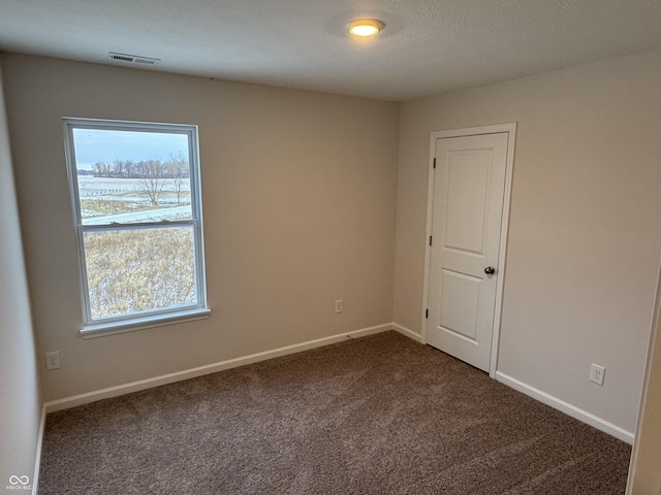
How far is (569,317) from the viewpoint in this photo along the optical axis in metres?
2.68

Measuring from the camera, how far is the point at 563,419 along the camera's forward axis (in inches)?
105

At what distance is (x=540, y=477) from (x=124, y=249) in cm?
298

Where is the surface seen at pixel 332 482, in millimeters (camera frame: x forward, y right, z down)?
(2098, 8, 1241)

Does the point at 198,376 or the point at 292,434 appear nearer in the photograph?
the point at 292,434

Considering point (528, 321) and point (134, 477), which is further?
point (528, 321)

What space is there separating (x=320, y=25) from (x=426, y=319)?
281 centimetres

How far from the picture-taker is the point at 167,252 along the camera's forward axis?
3047 mm

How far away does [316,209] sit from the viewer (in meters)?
3.58

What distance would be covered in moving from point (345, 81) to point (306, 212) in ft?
3.71

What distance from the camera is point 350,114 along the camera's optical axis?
11.9ft

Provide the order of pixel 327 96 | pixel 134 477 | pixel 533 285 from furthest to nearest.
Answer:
pixel 327 96
pixel 533 285
pixel 134 477

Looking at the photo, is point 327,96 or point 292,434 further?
point 327,96

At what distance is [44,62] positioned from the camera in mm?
2434

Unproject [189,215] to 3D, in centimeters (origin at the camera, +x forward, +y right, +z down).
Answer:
(310, -110, -25)

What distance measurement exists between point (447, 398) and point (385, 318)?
4.56 ft

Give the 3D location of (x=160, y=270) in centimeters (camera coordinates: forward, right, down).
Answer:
(304, -130, 18)

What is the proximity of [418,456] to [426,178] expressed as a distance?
7.69ft

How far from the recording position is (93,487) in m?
2.05

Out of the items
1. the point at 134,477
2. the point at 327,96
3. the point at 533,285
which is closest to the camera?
the point at 134,477

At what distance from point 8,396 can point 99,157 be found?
1.70 m

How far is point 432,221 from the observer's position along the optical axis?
12.1 ft

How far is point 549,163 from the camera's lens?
2693mm
